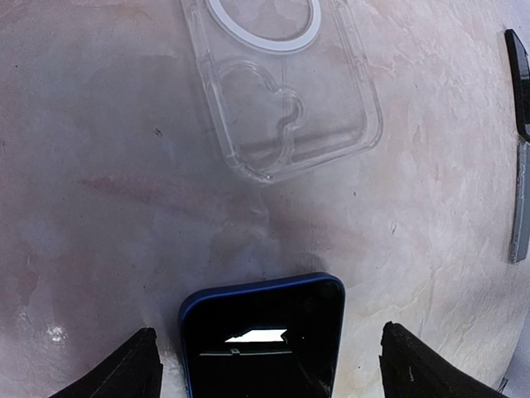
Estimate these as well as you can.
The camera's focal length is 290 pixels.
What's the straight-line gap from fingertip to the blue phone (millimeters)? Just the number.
18
